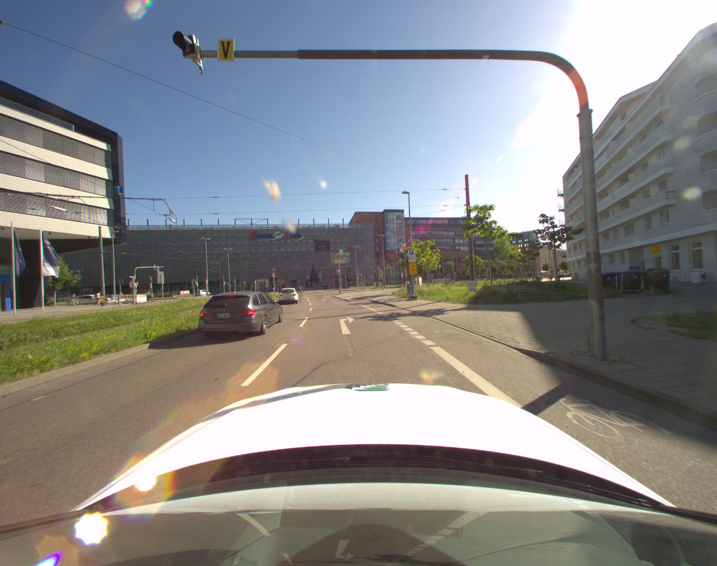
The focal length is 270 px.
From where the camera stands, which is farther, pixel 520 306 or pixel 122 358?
pixel 520 306

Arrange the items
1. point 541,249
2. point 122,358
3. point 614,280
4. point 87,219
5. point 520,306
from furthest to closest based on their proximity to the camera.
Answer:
point 87,219
point 541,249
point 614,280
point 520,306
point 122,358

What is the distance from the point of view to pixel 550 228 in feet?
68.6

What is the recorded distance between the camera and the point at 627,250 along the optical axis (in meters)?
33.1

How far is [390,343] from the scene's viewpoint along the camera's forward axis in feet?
22.0

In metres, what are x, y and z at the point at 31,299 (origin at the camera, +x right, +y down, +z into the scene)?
(-40.15, 2.21, 32.41)

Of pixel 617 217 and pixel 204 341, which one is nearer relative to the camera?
pixel 204 341

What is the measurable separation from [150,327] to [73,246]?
39.0 meters

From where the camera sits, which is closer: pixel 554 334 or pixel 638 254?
pixel 554 334

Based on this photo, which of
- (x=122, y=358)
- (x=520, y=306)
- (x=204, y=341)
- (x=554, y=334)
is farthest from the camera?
(x=520, y=306)

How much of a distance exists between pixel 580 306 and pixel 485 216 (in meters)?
7.10

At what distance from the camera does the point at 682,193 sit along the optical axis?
2258 cm

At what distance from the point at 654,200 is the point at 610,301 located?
2202 cm

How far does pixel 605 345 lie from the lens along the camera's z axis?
17.1 ft

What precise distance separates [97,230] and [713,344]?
4805 centimetres

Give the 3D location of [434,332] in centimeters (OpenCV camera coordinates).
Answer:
(210, 150, 795)

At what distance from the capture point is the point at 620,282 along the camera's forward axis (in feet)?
51.9

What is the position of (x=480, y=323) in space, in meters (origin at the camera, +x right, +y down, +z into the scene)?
(3.91, 1.39, 8.94)

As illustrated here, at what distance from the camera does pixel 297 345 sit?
687 cm

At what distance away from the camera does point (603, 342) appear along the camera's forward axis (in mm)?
4745

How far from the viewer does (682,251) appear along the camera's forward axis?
2365cm

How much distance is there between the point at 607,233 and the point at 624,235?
6.29m

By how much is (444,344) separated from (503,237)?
38.5 feet
